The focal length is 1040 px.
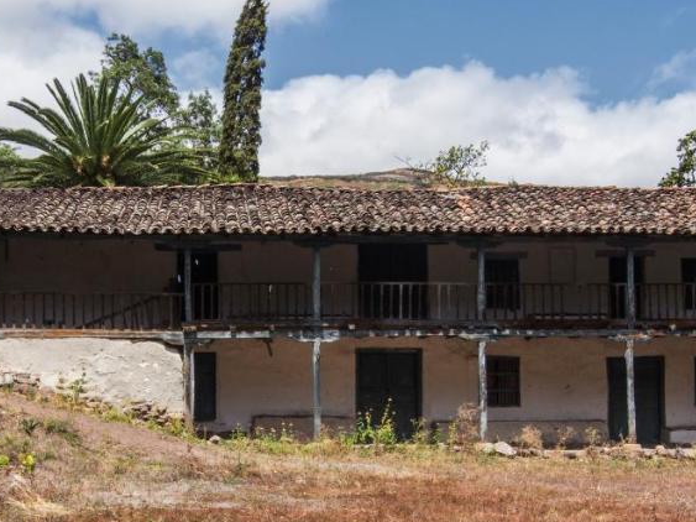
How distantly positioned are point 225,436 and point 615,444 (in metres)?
8.24

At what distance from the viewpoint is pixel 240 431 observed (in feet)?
71.5

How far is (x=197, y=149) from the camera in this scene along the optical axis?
107 feet

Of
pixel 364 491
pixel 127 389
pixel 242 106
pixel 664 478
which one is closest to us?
pixel 364 491

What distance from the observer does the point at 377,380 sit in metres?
23.3

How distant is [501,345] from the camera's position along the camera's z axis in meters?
23.6

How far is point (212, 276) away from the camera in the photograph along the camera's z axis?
76.7ft

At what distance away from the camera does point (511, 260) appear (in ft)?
78.7

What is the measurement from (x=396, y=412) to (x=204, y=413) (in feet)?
14.0

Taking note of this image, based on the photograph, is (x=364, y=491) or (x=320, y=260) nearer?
(x=364, y=491)

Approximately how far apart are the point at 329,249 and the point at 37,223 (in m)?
6.58

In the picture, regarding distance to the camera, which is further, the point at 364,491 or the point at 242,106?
the point at 242,106

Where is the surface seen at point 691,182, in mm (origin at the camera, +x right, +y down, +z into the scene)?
(10934, -2444, 34713)

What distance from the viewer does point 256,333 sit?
2109 centimetres

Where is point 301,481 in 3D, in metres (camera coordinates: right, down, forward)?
(-0.65, 3.03, 14.07)

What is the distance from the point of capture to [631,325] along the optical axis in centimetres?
2213

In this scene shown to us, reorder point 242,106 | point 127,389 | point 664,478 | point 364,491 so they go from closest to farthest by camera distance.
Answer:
point 364,491 → point 664,478 → point 127,389 → point 242,106

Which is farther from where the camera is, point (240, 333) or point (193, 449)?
point (240, 333)

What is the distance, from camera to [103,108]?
29.6 m

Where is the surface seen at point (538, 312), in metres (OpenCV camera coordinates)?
(4.24, 1.18, 23.77)

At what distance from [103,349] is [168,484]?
8.40 m

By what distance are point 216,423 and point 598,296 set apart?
9.14m

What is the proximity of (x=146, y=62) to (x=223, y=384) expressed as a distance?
29296 millimetres
